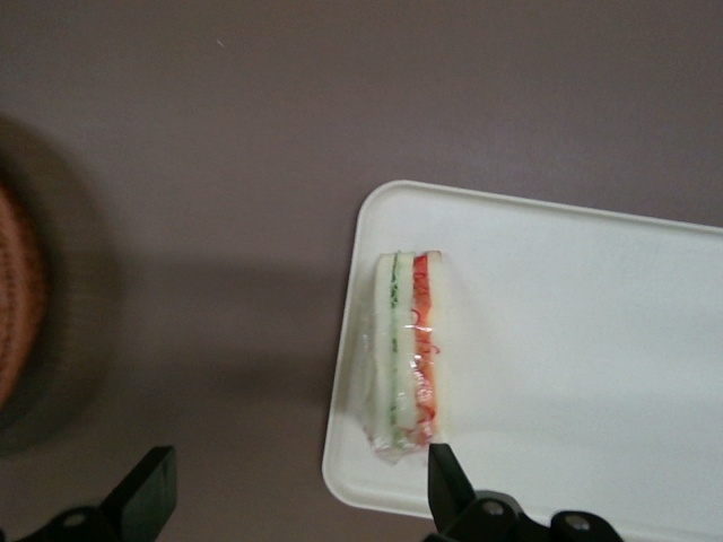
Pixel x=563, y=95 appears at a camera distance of 32.5cm.
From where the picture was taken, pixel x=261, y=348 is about 35.7cm away.
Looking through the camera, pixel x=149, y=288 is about 35.5cm away.
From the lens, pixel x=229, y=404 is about 36.4cm away.
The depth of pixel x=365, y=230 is 34.0cm.
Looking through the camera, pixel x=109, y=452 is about 37.2cm away.
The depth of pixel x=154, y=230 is 34.9cm.
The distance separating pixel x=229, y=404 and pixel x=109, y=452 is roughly 11.6cm.
